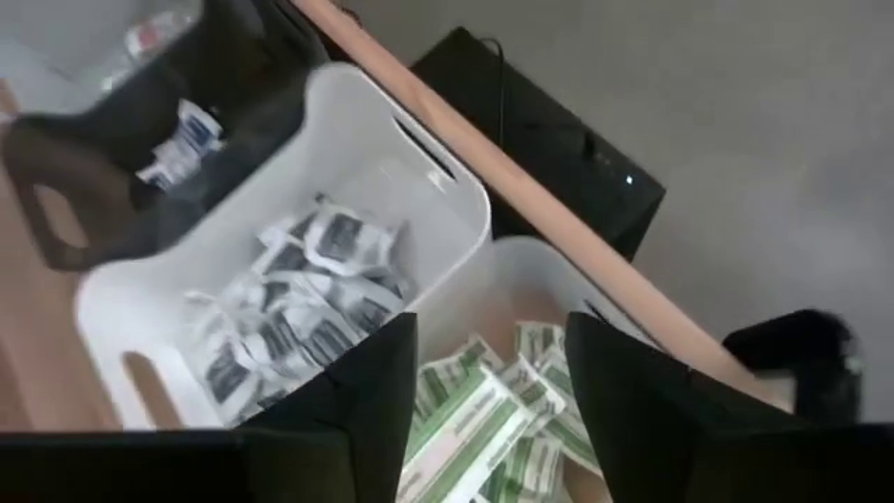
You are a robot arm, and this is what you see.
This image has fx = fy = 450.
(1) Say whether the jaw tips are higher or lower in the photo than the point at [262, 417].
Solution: higher
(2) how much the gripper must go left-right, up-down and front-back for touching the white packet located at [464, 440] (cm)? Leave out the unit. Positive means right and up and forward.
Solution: (-0.6, -9.1, +5.9)
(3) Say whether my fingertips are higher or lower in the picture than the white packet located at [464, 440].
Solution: higher
